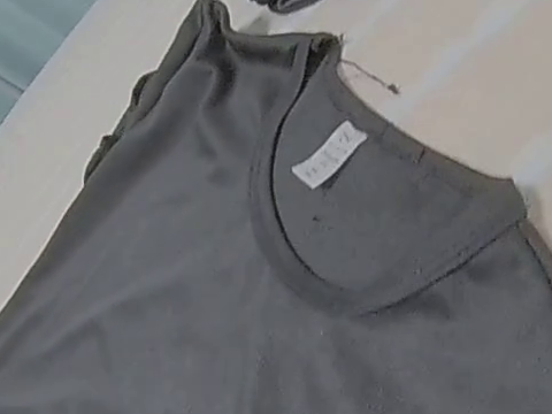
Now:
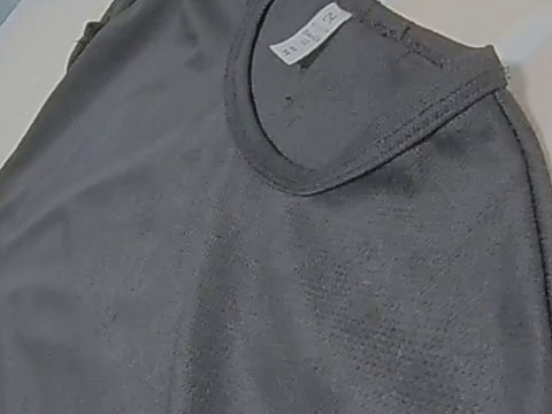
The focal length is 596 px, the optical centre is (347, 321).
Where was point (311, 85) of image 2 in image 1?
[336, 206]
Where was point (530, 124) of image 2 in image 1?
[551, 252]
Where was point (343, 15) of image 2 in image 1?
[358, 136]
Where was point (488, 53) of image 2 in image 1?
[507, 184]
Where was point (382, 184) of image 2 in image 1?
[419, 308]
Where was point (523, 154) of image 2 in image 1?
[546, 280]
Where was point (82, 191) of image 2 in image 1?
[115, 304]
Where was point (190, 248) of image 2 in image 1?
[236, 367]
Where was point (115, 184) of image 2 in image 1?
[150, 299]
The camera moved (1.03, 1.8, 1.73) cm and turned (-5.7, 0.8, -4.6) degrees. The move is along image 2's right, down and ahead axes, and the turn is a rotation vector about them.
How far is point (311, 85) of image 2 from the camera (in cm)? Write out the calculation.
In image 1: (336, 206)
Lens distortion: too large to triangulate
Depth ≈ 21.2 cm
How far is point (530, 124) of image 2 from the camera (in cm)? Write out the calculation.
In image 1: (551, 252)
Lens distortion: too large to triangulate
Depth ≈ 14.5 cm
